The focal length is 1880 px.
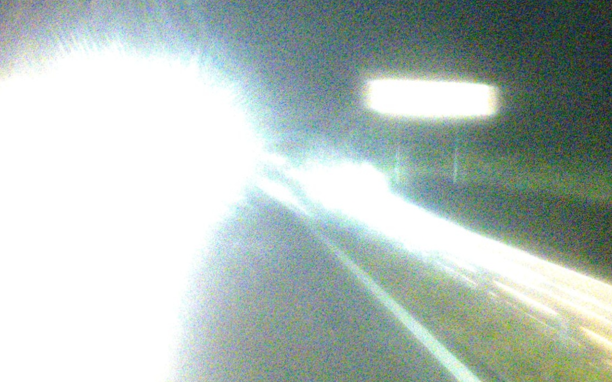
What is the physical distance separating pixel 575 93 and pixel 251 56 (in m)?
5.73

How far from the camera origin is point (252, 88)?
1317 inches

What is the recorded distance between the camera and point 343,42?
3344 cm

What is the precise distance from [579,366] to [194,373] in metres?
2.47

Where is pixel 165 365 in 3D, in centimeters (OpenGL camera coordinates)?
(-93, -115, -1246)

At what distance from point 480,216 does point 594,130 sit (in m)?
5.93

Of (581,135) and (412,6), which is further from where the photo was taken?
(412,6)

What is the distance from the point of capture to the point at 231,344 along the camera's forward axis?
13.9 m

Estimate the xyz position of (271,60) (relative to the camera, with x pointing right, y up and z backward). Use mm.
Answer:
(-602, 2308, -33464)

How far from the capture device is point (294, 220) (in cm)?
3349

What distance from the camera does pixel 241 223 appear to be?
3343 centimetres

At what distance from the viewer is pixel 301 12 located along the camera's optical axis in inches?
1315

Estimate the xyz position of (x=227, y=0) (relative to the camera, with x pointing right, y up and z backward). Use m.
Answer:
(-1.38, 3.34, -33.25)

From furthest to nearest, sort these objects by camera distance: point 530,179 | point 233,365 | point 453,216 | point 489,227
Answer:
point 530,179 > point 453,216 > point 489,227 > point 233,365

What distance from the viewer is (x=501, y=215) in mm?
28036

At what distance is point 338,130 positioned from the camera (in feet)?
110

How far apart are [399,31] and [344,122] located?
73.7 inches

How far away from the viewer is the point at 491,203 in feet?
101

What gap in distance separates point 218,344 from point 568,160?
15.8 m

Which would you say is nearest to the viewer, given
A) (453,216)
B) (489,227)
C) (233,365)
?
(233,365)

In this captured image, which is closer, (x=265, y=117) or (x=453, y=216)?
(x=453, y=216)

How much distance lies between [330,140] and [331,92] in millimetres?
867

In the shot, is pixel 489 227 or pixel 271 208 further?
pixel 271 208
